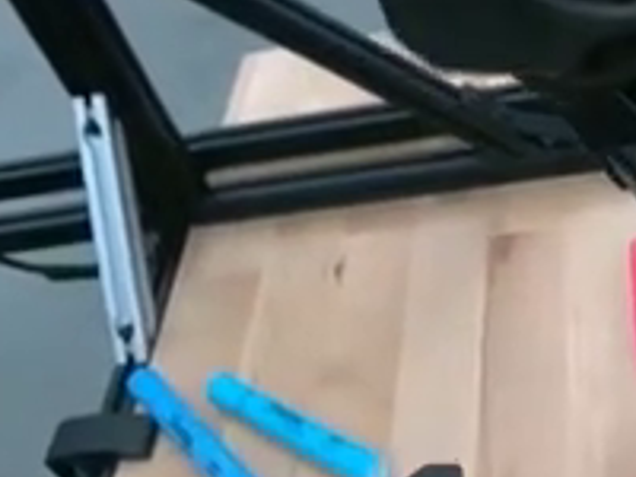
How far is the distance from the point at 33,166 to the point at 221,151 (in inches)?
5.61

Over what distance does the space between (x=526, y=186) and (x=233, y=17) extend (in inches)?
7.62

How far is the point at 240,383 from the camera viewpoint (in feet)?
1.875

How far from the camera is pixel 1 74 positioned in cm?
272.7

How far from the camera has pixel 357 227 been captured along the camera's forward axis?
0.648 metres

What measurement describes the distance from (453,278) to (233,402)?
13.9cm

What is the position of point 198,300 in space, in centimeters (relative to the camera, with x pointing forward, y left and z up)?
(64.9, 6.7, -3.9)

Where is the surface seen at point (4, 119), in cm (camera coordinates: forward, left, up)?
(257.5, 68.3, 26.1)

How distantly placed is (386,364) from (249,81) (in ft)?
0.988

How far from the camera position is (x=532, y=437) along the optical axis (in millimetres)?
495

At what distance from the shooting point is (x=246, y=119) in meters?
0.758

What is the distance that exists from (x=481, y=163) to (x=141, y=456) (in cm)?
25.7

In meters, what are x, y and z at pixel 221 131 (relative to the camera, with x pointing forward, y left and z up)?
(0.726, 0.059, 0.069)

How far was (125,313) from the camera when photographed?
633mm

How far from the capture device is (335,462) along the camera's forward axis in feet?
1.675

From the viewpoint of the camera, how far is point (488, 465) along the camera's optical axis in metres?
0.492

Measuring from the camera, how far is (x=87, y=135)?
640 mm

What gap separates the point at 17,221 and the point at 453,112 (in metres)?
0.315
